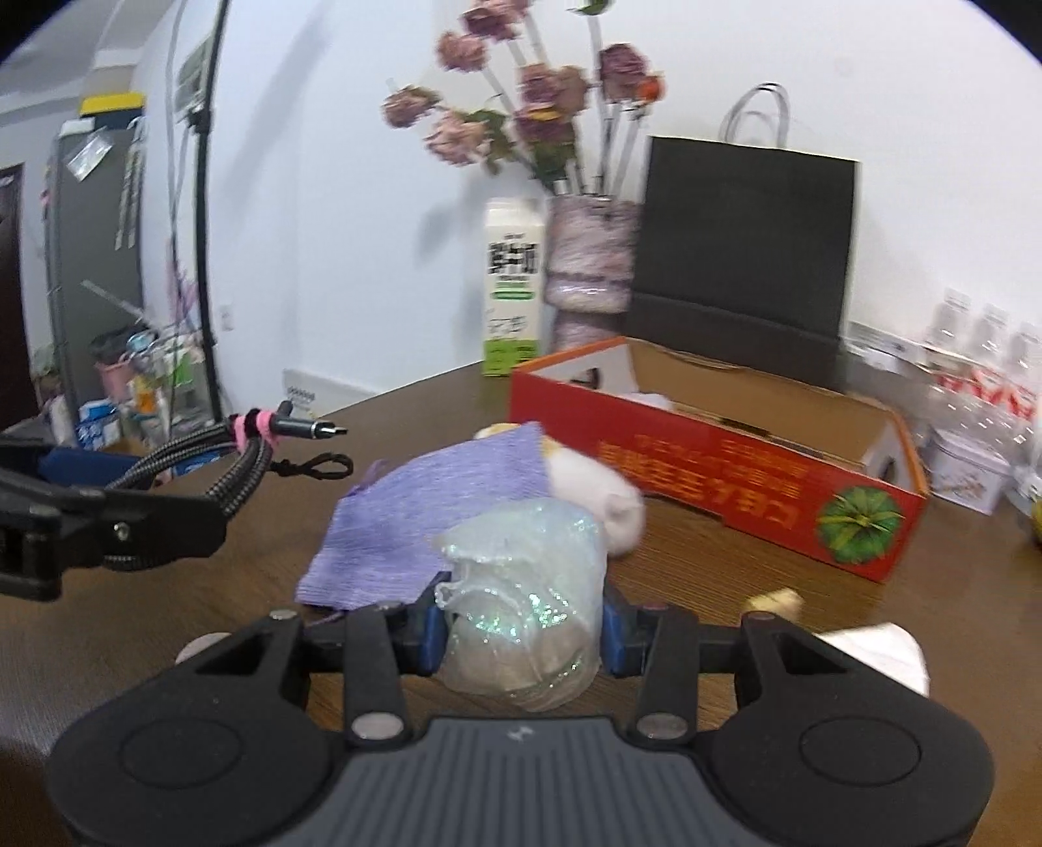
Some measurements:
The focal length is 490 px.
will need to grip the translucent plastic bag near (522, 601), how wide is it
Somewhere near 3.9 centimeters.
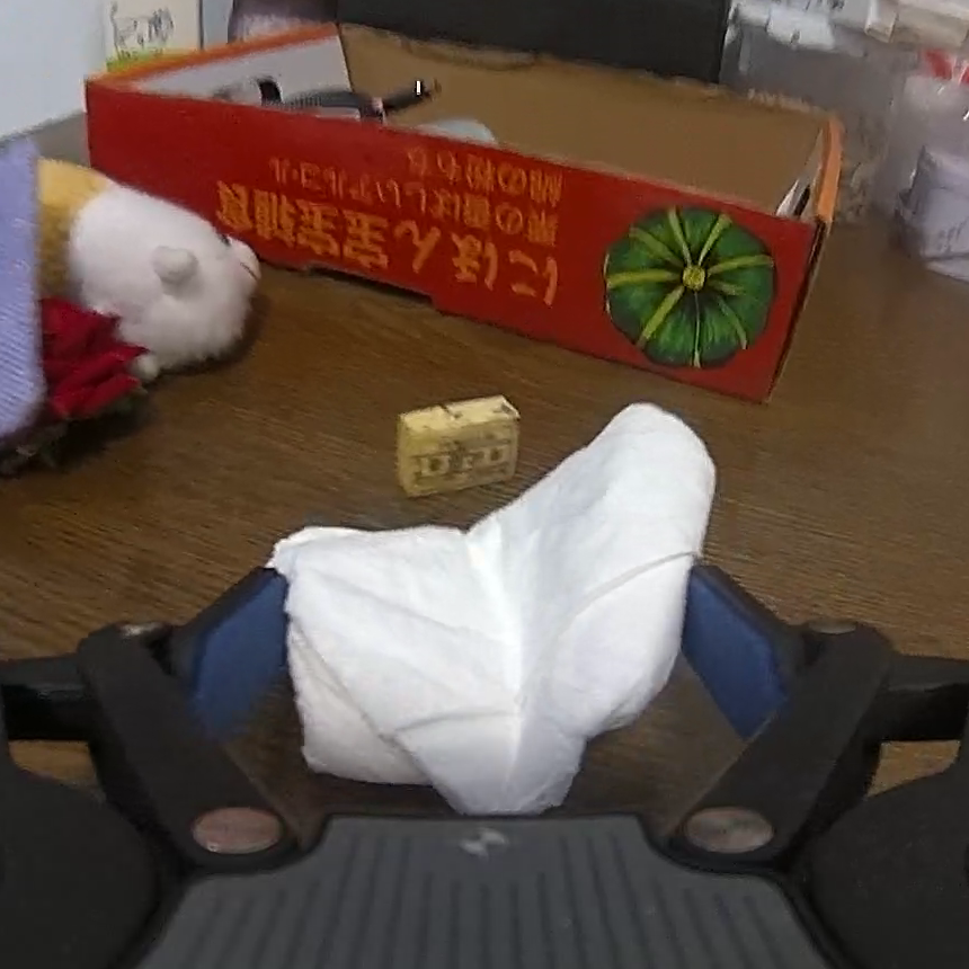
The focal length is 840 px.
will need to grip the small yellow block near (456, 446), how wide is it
Somewhere near 2.4 centimeters.
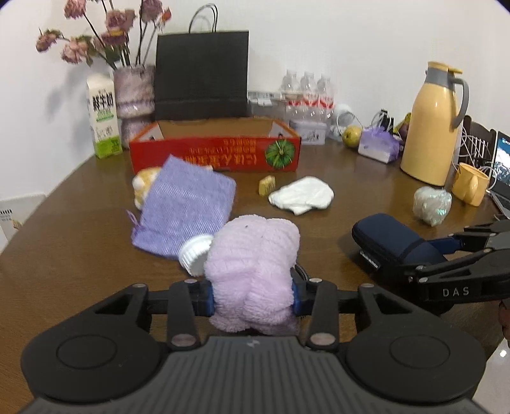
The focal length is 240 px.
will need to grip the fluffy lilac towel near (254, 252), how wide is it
Somewhere near 4.5 centimeters.
